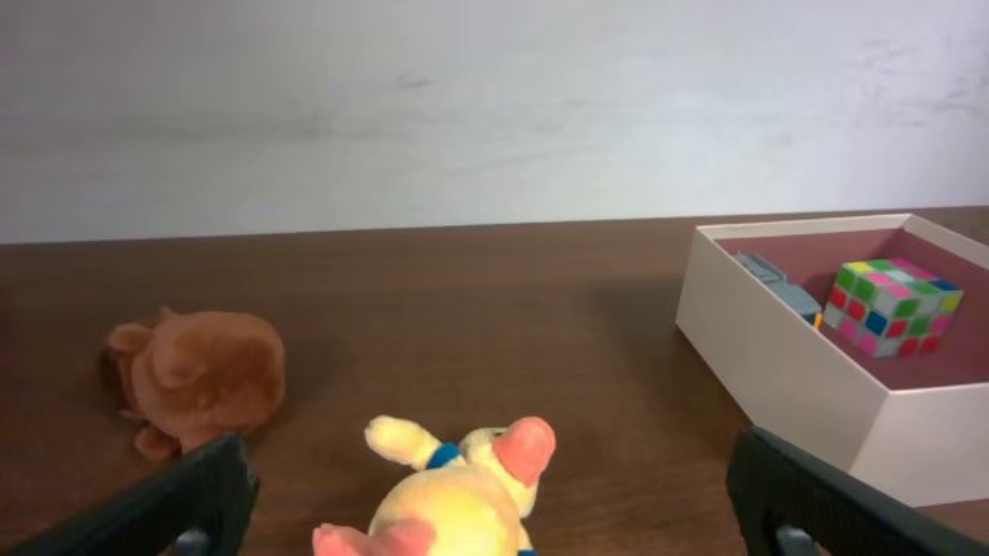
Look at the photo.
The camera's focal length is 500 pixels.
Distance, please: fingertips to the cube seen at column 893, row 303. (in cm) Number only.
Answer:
39.5
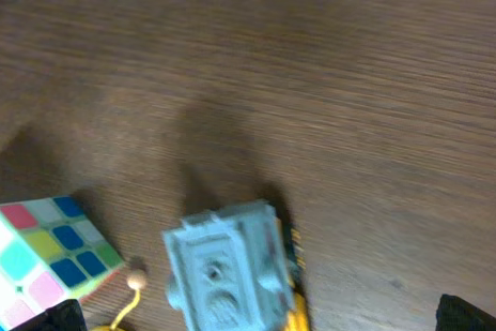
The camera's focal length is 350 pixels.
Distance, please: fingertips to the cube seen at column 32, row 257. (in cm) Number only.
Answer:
12.3
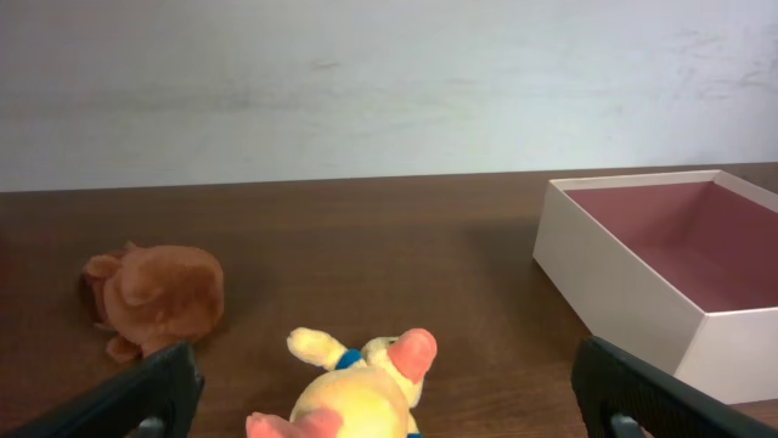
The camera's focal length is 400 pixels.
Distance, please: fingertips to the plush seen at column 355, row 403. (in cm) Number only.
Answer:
12.6
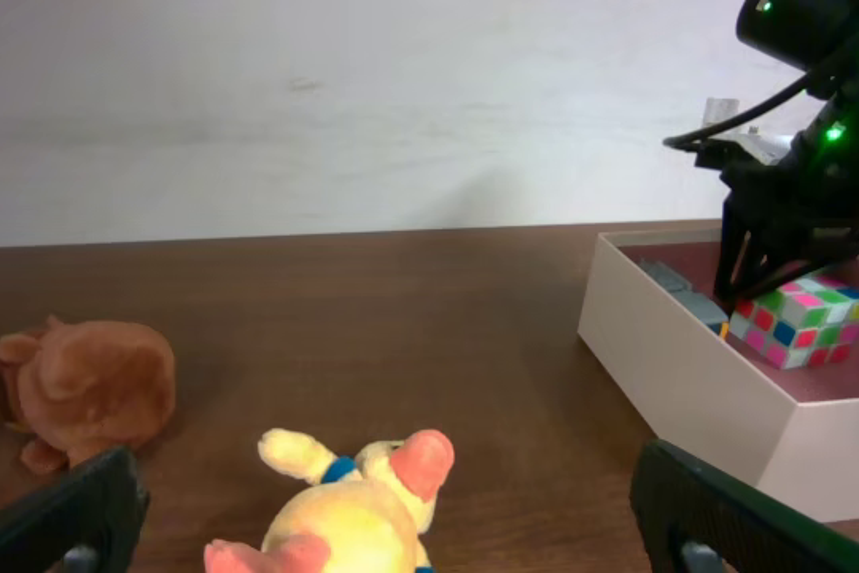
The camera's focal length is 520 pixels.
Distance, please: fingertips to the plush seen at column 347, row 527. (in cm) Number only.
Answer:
12.6
